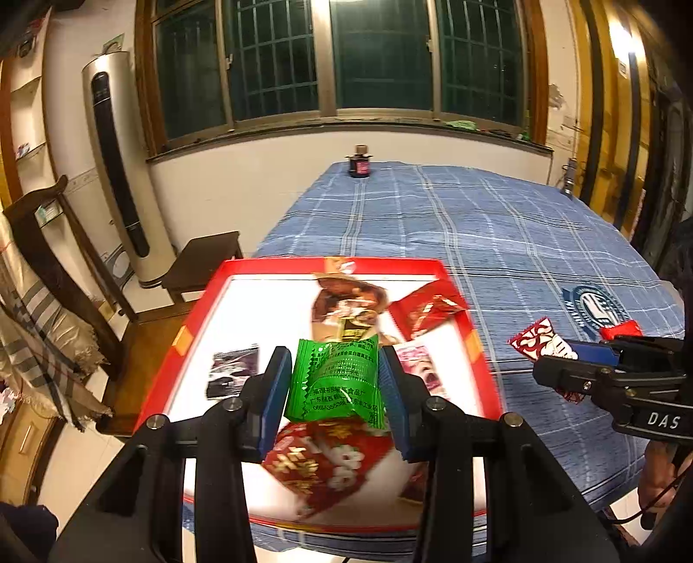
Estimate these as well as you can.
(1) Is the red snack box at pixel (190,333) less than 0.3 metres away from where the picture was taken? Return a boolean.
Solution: true
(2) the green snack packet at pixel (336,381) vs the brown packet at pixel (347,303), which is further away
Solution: brown packet
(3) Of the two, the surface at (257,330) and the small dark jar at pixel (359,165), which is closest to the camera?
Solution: surface at (257,330)
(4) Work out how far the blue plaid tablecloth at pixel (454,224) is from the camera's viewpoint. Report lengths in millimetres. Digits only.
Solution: 397
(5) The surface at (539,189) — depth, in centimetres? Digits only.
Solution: 53.5
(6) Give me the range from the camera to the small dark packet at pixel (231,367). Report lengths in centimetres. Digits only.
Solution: 19.8
